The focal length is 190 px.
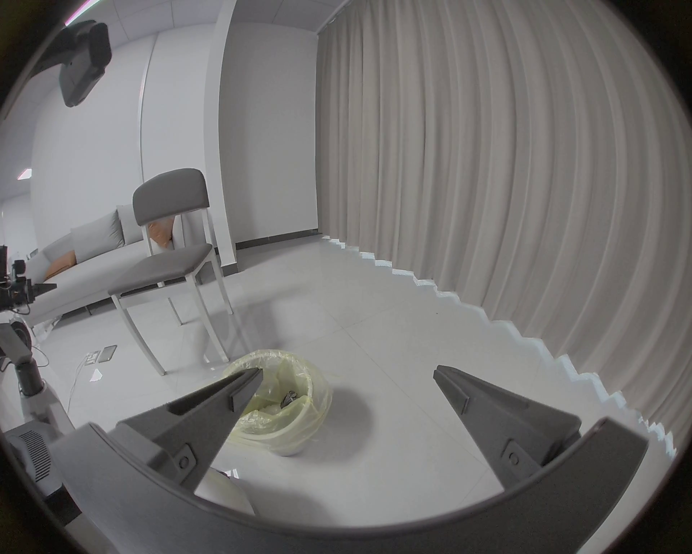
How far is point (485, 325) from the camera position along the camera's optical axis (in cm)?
84.0

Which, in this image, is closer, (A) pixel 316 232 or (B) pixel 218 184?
(B) pixel 218 184

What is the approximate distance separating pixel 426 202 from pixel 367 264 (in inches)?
28.48

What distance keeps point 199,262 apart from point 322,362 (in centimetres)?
60.0

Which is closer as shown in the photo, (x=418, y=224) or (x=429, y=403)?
(x=429, y=403)

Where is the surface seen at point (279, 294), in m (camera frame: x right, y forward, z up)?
(-0.427, 1.172, -0.107)

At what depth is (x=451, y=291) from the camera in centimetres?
110.7

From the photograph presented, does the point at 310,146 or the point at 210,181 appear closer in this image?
the point at 210,181

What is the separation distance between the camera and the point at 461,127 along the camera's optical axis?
70.3 cm

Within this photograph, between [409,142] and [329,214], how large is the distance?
1.225 meters

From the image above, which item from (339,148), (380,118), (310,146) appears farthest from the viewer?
(310,146)

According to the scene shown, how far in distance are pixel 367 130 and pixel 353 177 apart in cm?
44.3

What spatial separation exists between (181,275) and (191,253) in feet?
0.613

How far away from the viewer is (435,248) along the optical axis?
1.157 m

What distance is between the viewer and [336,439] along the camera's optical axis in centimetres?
44.0

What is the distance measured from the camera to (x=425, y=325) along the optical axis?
0.879 m

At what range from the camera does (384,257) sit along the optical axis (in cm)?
156.0

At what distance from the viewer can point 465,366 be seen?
0.639 metres

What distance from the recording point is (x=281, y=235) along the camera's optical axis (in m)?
2.249

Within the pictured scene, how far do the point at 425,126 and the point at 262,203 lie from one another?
1.815m

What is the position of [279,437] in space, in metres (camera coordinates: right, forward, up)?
(-0.123, 0.271, -0.297)

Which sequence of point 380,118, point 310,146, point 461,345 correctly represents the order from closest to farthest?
point 461,345, point 380,118, point 310,146

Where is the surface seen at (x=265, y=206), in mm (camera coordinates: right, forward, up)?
(-935, 2007, 842)
